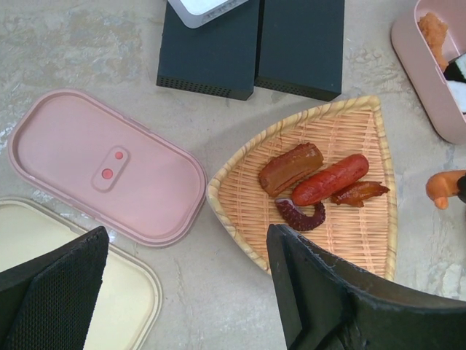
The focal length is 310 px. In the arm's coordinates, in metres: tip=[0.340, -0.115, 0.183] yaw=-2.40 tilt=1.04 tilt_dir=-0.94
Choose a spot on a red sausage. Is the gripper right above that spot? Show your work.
Red sausage: pixel (338, 176)
Going straight down, the gripper lands at: (168, 233)
Gap right in the image ≈ 0.171 m
Gap up in the image ≈ 0.058 m
Image right, in the arm's axes = (cos(yaw), sin(yaw)) = (cos(-2.40), sin(-2.40)) = (-0.737, -0.675)
Image up, in the arm's axes = (-sin(yaw), cos(yaw)) = (0.675, -0.737)
Move = gap right × image right + gap up × image up = 0.171 × (-0.737, -0.675) + 0.058 × (0.675, -0.737) = (-0.087, -0.158) m
New position = tip + move = (0.340, -0.115) + (-0.087, -0.158) = (0.253, -0.273) m
Distance to move = √((-0.087)² + (-0.158)²) = 0.180 m
Lined up (within 0.02 m)? 0.180 ≥ 0.02, so no
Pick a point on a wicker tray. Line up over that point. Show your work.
Wicker tray: pixel (340, 125)
Going straight down, the gripper lands at: (168, 233)
Gap right in the image ≈ 0.182 m
Gap up in the image ≈ 0.116 m
Image right, in the arm's axes = (cos(yaw), sin(yaw)) = (cos(-2.40), sin(-2.40)) = (-0.737, -0.675)
Image up, in the arm's axes = (-sin(yaw), cos(yaw)) = (0.675, -0.737)
Move = gap right × image right + gap up × image up = 0.182 × (-0.737, -0.675) + 0.116 × (0.675, -0.737) = (-0.056, -0.208) m
New position = tip + move = (0.340, -0.115) + (-0.056, -0.208) = (0.284, -0.323) m
Distance to move = √((-0.056)² + (-0.208)²) = 0.215 m
Lined up to begin with (within 0.02 m)? 0.215 ≥ 0.02, so no
